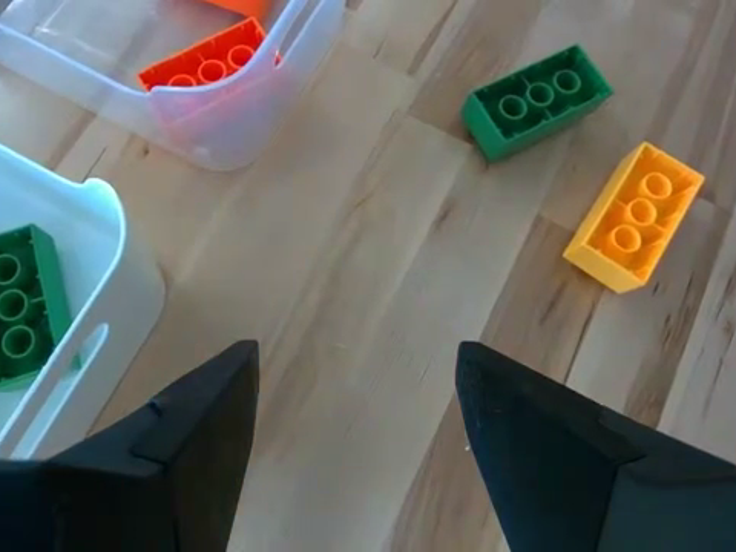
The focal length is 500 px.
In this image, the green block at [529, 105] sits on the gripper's right.
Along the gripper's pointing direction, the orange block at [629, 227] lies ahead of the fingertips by 12.2 cm.
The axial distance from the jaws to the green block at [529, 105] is 15.8 cm.
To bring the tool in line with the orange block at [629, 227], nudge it right.
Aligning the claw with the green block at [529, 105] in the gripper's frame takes 9.1 cm right and 5.4 cm up.
